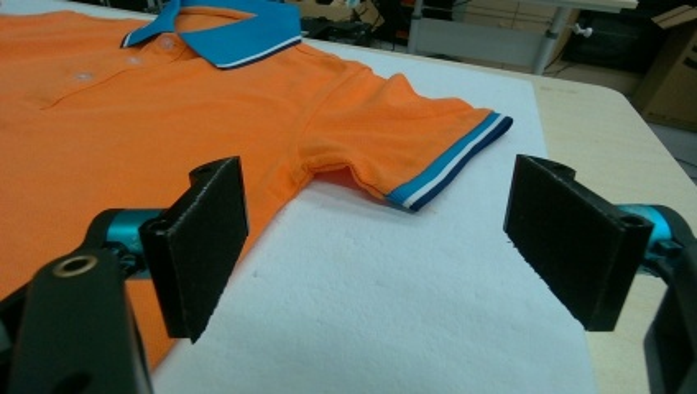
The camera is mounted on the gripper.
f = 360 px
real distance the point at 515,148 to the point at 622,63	169.8 centimeters.
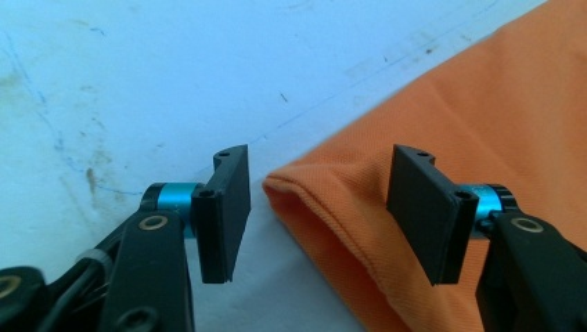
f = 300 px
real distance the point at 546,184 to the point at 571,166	2.9 centimeters.
